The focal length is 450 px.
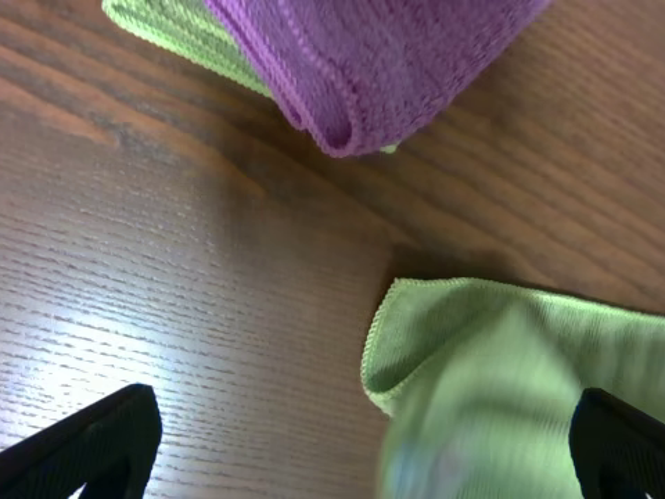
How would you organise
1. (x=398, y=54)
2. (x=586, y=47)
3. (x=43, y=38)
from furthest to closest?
(x=586, y=47), (x=43, y=38), (x=398, y=54)

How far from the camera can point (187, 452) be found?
0.203 meters

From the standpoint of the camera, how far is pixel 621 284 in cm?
24.4

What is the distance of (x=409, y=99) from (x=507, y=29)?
4.9 centimetres

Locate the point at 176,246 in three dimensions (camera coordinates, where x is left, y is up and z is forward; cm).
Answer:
(6.4, 0.1, 19.1)

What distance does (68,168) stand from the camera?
0.179 metres

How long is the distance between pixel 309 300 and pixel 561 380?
15.2 centimetres

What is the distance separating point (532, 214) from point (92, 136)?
20.3cm

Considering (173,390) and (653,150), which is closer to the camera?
(173,390)

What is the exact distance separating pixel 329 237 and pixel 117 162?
91 millimetres

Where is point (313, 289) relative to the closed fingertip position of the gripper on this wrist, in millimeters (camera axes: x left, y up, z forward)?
(13, 16, 111)

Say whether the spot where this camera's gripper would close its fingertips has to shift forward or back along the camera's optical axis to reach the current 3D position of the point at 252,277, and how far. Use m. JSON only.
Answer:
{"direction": "forward", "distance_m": 0.104}

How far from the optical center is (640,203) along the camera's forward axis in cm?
23.9

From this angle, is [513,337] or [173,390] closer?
[173,390]

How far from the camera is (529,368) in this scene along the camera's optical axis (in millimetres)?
237

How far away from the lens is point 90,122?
178 mm

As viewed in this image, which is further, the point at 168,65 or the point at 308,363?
the point at 308,363

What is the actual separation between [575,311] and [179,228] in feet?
0.681

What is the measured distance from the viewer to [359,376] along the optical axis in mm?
216

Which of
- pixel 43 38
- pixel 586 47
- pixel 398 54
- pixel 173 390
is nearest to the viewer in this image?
pixel 398 54

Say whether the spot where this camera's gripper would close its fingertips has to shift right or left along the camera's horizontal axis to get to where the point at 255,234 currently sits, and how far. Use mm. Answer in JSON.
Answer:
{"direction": "left", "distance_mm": 38}

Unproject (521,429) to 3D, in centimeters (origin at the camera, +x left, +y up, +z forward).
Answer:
(-10.5, -9.9, 24.1)

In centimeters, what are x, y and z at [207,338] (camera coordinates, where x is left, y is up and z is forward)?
(5.4, -3.9, 19.8)

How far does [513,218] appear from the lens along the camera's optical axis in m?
0.223

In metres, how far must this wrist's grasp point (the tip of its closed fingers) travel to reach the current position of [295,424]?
0.129

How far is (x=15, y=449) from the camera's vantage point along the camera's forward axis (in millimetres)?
68

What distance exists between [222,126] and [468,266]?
13.2 cm
